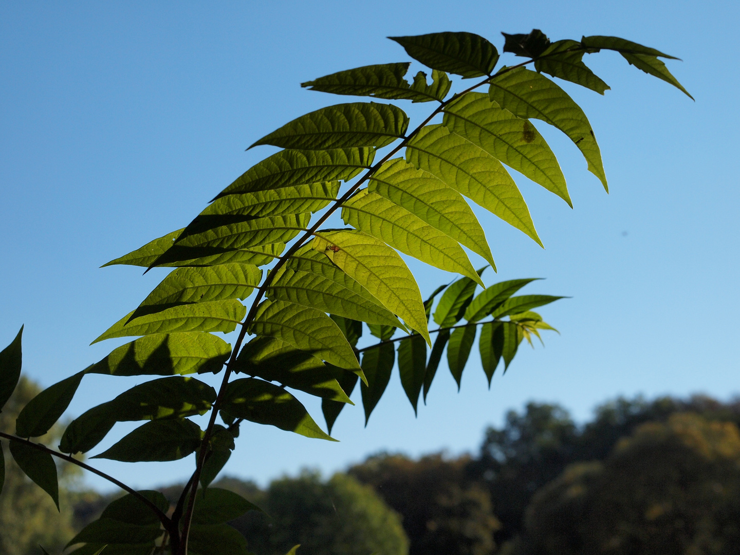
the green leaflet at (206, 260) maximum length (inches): 4.3
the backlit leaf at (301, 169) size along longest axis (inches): 3.6
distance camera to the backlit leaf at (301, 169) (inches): 14.0
